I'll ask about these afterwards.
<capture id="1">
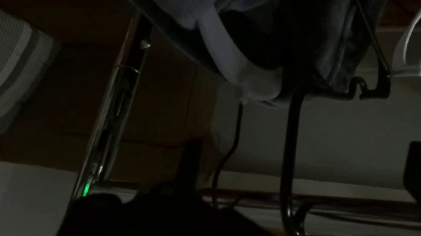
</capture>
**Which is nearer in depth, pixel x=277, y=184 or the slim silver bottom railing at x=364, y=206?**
the slim silver bottom railing at x=364, y=206

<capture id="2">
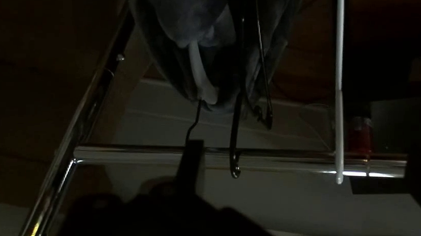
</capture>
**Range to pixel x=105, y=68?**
0.471 metres

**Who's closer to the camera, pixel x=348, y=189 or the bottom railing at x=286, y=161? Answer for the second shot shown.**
the bottom railing at x=286, y=161

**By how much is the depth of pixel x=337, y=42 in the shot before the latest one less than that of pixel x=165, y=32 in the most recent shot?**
0.086 metres

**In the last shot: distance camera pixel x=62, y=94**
1.039 metres

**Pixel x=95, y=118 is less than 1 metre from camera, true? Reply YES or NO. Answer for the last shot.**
YES

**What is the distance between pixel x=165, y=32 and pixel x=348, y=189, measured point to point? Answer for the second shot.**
1.174 metres

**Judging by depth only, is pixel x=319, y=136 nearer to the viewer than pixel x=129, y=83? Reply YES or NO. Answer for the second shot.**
NO

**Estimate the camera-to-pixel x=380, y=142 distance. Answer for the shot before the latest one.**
1.114 metres

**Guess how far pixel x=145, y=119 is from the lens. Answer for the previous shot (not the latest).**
0.930 metres

